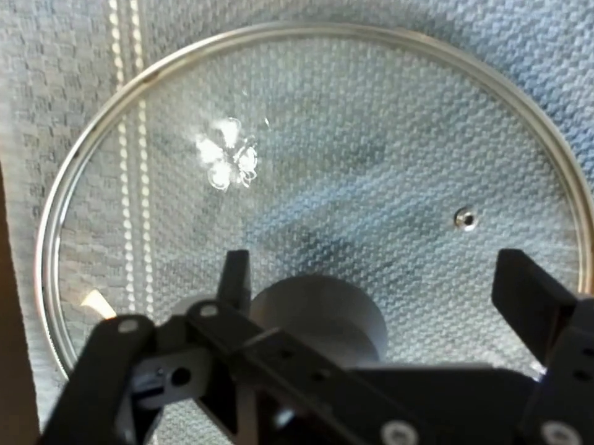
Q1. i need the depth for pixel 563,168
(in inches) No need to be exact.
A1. Its depth is about 8 inches.

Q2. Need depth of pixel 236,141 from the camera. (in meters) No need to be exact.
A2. About 0.20 meters from the camera.

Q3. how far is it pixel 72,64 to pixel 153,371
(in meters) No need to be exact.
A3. Looks like 0.14 meters.

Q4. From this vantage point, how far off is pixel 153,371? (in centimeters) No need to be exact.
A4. Depth: 11 centimeters.

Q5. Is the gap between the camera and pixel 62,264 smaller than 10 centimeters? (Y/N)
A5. N

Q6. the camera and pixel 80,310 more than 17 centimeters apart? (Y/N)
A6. Y

